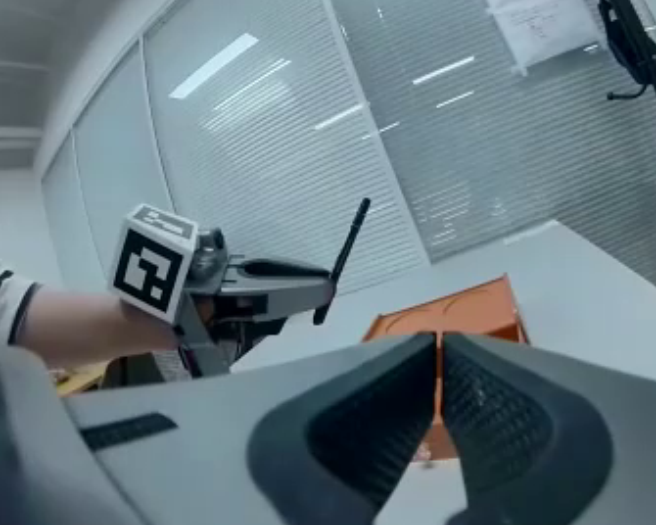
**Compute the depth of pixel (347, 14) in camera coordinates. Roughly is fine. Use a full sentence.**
The camera sees pixel (347, 14) at a depth of 0.87 meters.

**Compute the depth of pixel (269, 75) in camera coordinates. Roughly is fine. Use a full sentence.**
The camera sees pixel (269, 75) at a depth of 1.08 meters.

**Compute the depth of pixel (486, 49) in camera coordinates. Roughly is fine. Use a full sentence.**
The camera sees pixel (486, 49) at a depth of 0.69 meters.

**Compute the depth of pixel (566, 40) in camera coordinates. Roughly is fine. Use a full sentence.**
The camera sees pixel (566, 40) at a depth of 0.54 meters.

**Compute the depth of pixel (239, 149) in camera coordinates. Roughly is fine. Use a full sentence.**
The camera sees pixel (239, 149) at a depth of 1.23 meters.

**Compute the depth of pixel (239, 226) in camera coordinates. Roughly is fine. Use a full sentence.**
The camera sees pixel (239, 226) at a depth of 1.34 meters.

